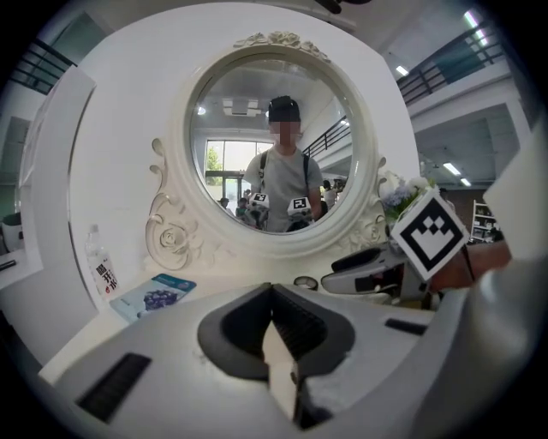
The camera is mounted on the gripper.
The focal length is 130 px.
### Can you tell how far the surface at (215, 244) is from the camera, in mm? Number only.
267

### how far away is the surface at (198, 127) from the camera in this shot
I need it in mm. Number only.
257

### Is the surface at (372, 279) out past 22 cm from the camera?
Nope.

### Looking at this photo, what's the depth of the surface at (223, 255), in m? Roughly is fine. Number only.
0.27

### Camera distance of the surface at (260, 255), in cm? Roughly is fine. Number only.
27

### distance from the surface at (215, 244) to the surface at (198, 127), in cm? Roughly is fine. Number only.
29

